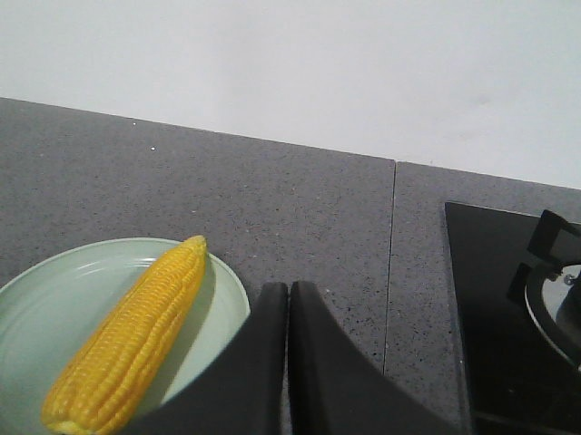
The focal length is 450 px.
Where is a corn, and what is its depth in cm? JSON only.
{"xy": [97, 391], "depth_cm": 25.9}
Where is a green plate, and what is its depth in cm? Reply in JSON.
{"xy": [55, 303], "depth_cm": 36.3}
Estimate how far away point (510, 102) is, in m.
0.580
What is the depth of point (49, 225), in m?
0.467
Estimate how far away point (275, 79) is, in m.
0.630
